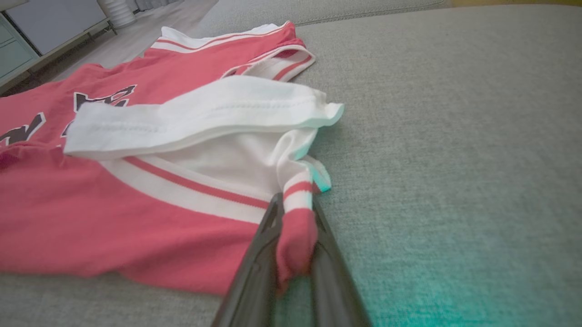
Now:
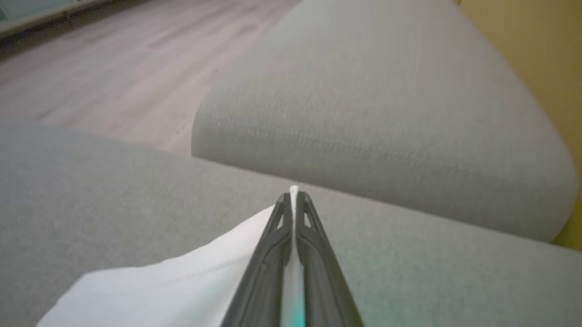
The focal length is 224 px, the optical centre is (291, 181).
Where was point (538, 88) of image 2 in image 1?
out of view
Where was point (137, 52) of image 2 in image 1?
hidden
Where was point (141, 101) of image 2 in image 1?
hidden
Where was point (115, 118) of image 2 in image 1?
hidden
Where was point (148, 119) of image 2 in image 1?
hidden
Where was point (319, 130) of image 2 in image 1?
[271, 21]
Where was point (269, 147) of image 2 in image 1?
hidden
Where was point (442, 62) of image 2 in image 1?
out of view
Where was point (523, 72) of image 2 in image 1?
out of view
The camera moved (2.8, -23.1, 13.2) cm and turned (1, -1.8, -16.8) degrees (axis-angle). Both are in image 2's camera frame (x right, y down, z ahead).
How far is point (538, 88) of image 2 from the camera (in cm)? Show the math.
Same point in image 1: out of view, so can't triangulate
Depth by eye: about 40.5 cm
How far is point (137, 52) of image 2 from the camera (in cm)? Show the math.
Same point in image 1: hidden, so can't triangulate
Depth by eye: about 152.9 cm
